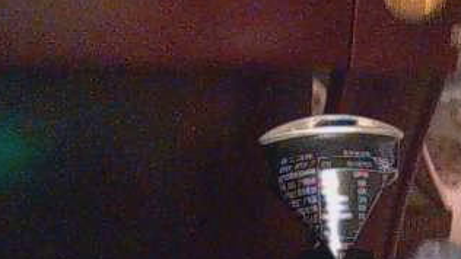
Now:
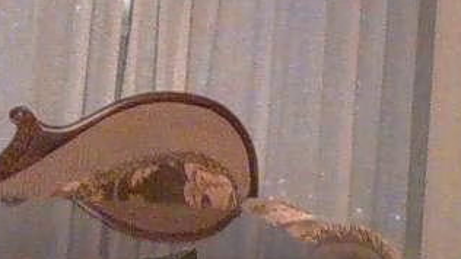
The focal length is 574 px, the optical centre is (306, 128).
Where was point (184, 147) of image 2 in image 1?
out of view
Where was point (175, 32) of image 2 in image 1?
out of view
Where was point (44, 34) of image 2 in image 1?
out of view
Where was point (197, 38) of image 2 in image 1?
out of view
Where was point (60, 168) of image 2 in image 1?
out of view
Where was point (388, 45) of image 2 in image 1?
out of view
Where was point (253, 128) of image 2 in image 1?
out of view
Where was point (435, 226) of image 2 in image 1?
out of view
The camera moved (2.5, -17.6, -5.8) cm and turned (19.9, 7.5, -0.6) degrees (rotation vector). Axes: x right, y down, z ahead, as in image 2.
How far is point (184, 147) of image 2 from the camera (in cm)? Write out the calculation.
In image 1: out of view, so can't triangulate
Depth ≈ 199.2 cm
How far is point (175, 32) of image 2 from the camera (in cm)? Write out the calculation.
In image 1: out of view, so can't triangulate
Depth ≈ 269.8 cm
